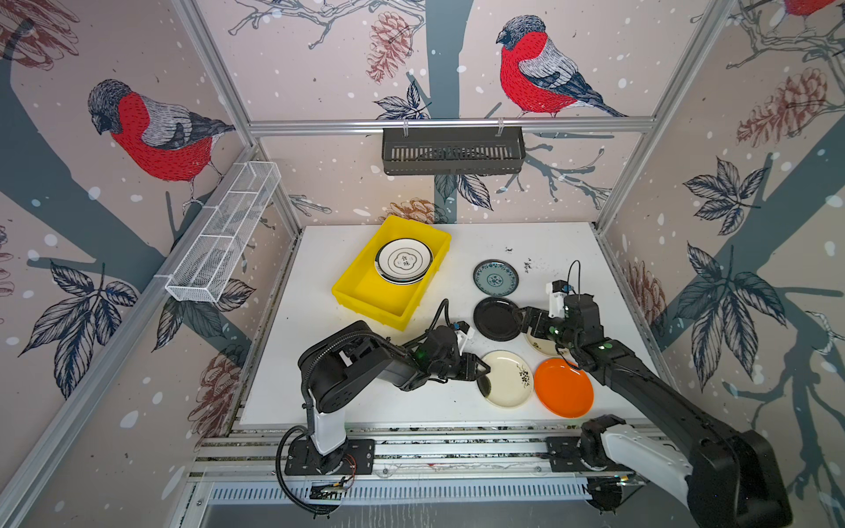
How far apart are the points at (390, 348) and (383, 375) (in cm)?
6.8
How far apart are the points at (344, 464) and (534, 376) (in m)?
0.513
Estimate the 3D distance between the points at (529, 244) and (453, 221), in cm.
30.8
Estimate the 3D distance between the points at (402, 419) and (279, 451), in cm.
28.1
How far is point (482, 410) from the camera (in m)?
0.828
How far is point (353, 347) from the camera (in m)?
0.555
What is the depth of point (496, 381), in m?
0.857
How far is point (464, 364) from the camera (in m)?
0.788
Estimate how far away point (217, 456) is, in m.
0.756
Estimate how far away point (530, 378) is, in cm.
85.4
